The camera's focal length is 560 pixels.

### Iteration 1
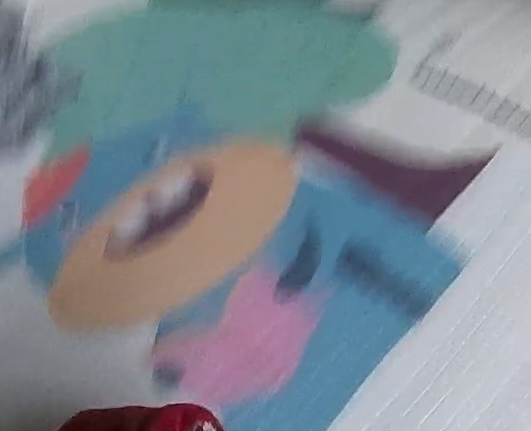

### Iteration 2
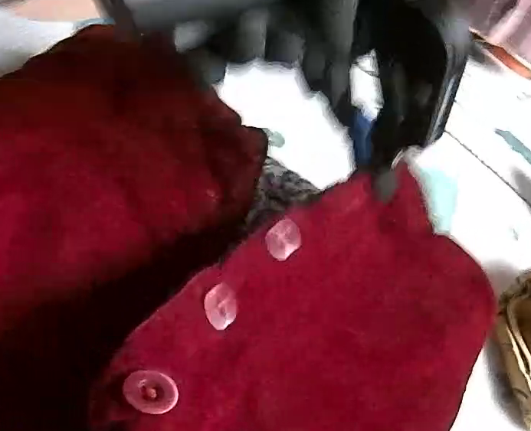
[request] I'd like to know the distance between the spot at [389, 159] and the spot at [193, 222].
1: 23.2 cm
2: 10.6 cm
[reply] 2
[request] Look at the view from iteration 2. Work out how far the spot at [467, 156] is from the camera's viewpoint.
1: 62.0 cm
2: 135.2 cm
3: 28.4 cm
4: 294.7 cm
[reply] 1
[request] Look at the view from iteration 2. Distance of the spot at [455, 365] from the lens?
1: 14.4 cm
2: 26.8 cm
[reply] 2
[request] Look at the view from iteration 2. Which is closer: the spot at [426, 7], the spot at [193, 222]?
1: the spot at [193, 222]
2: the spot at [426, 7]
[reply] 2
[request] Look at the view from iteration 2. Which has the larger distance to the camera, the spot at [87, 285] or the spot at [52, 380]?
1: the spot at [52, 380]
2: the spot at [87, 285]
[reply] 2
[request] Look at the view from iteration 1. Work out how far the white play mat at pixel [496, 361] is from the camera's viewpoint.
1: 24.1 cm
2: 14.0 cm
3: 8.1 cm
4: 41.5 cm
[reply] 1
